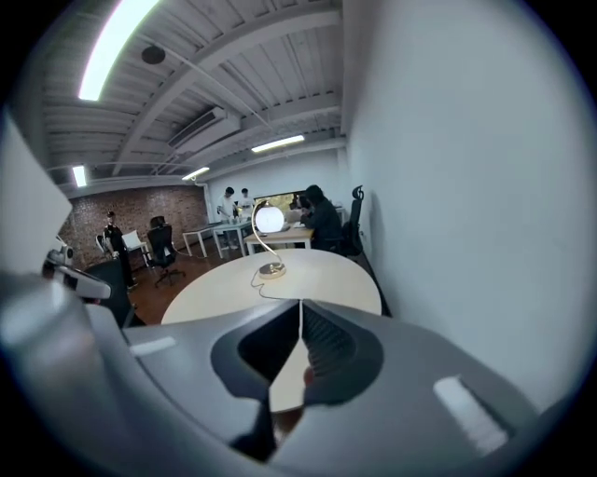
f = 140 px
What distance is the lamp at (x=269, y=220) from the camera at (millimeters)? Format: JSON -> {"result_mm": 593}
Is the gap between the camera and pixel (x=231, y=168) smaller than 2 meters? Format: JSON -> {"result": false}
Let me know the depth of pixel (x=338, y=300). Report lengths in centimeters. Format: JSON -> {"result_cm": 46.7}
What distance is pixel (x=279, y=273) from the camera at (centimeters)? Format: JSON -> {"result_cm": 69.1}
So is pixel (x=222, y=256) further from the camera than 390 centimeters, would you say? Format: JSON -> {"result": false}
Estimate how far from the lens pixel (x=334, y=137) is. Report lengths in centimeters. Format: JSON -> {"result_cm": 303.3}
